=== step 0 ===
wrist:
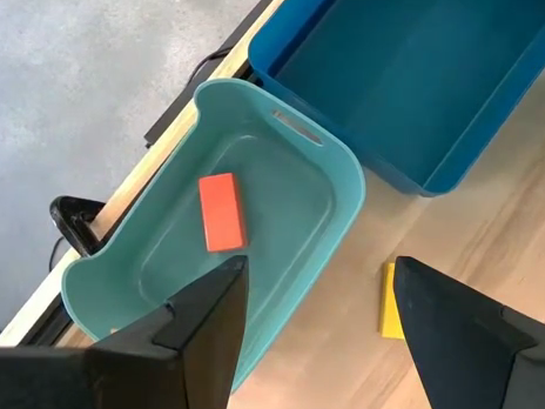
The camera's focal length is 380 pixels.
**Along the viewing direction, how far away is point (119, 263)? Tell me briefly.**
12.5 in, roughly.

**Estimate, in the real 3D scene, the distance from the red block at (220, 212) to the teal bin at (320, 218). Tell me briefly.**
About 3.3 in, straight-line.

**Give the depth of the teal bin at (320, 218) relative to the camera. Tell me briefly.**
Around 12.8 in.

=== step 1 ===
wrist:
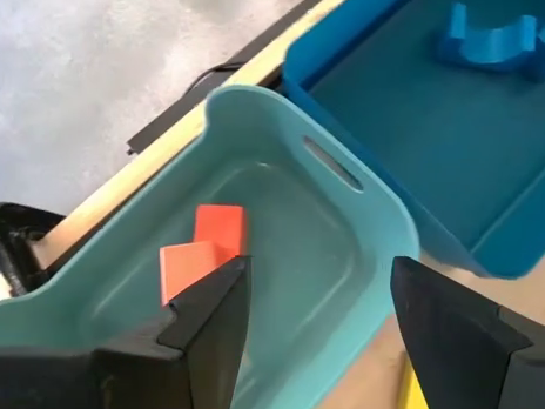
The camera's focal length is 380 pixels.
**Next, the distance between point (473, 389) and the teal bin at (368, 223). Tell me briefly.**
About 6.6 in, straight-line.

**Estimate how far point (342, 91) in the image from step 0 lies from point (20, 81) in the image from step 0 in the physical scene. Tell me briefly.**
Looks like 54.4 in.

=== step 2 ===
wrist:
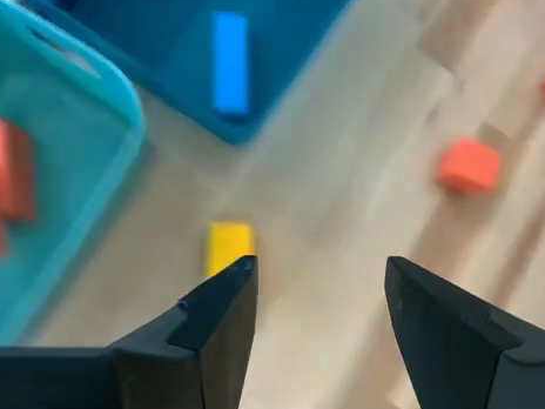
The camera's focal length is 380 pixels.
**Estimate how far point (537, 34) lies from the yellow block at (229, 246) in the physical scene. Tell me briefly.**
Close to 12.2 in.

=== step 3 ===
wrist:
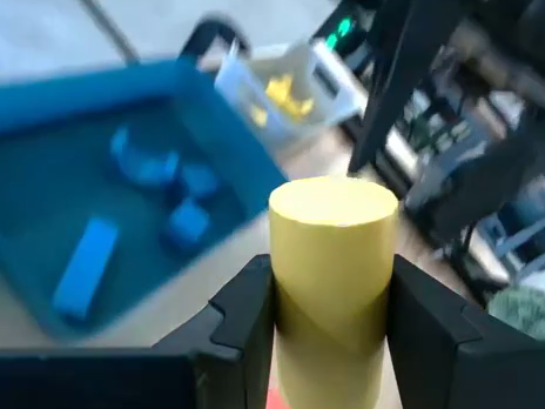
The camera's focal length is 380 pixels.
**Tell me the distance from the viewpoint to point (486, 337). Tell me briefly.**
Close to 2.4 in.

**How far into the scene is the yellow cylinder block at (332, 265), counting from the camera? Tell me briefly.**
It's about 3.2 in away.

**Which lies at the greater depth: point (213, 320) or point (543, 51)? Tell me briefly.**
Farther: point (543, 51)

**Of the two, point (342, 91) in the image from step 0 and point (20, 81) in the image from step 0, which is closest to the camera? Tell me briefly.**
Point (342, 91) in the image from step 0 is nearer the lens.

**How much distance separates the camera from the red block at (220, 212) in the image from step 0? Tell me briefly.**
The red block at (220, 212) in the image from step 0 sits about 12.1 in away.

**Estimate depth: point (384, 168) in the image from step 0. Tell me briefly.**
Approximately 11.3 in.

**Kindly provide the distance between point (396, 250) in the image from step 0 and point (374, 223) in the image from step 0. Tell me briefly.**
Close to 1.2 in.

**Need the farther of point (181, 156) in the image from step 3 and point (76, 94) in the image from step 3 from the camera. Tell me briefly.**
Point (181, 156) in the image from step 3 is the more distant one.

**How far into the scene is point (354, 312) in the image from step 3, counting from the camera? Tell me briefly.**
Its depth is about 3.3 in.

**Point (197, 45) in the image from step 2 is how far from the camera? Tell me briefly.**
Around 11.5 in.

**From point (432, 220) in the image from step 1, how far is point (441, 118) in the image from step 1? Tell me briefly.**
Estimated: 4.3 in.

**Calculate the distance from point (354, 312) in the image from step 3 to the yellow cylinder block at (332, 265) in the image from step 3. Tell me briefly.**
Somewhere around 0.5 in.

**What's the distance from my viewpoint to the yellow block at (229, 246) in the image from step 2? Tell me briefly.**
Roughly 10.3 in.

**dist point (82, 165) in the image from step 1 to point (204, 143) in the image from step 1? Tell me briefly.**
Close to 42.2 in.

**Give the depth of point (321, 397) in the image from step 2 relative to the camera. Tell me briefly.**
About 10.2 in.

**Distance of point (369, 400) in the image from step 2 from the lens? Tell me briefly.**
Maybe 10.3 in.

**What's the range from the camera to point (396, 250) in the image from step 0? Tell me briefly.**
It's about 12.5 in away.

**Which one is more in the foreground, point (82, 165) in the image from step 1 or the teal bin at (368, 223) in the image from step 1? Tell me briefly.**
I'd say the teal bin at (368, 223) in the image from step 1.

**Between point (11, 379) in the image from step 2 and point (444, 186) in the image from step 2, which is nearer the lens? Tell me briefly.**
Going with point (11, 379) in the image from step 2.

